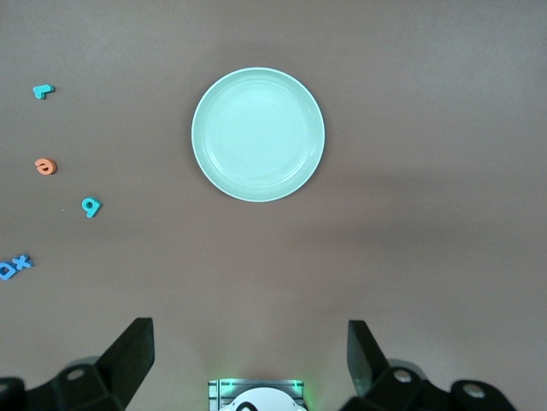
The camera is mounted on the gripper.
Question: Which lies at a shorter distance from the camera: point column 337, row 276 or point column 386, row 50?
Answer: point column 386, row 50

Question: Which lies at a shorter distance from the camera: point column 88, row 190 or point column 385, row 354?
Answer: point column 88, row 190

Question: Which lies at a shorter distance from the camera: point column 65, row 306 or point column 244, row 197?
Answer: point column 244, row 197

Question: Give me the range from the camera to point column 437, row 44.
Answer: 48.4 centimetres

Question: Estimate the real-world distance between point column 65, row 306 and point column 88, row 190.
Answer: 23.6 centimetres

